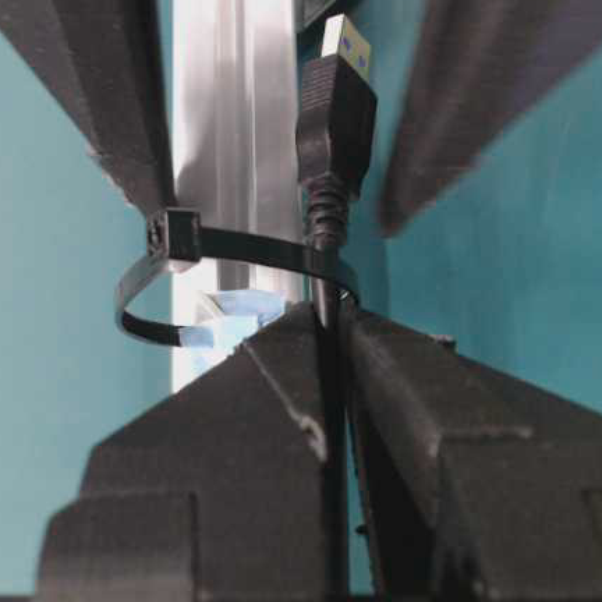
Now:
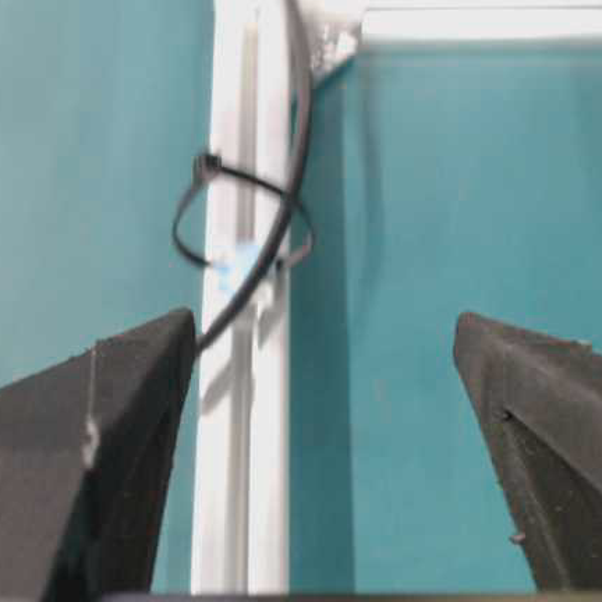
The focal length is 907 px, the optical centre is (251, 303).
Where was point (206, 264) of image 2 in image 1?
[174, 339]
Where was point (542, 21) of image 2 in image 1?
out of view
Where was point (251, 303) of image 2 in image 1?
hidden
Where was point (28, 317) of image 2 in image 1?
out of view
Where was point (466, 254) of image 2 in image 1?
[565, 264]
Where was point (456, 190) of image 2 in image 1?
[548, 162]
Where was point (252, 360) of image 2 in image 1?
hidden
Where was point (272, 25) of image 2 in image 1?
out of view
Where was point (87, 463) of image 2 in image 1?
on the gripper
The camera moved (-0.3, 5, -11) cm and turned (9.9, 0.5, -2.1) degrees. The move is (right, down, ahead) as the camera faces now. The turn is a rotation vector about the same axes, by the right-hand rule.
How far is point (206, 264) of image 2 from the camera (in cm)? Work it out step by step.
Same point in image 1: (174, 339)
Lens distortion: small
With the camera's turn undone = (174, 339) rotated by (-9.9, -0.5, 2.1) degrees = (160, 496)
Parallax in y = 496 - 264 = 232 px
Pixels from centre = 496 - 303 = 193 px
Depth = (focal length * move down - pixels from centre * move ahead) / parallax = (907 * 5 - 193 * (-11)) / 232 = (4535 - (-2123)) / 232 = 6658 / 232 = 28.7 cm
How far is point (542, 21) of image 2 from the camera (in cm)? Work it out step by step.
Same point in image 1: out of view, so can't triangulate
Estimated depth ≈ 37.3 cm
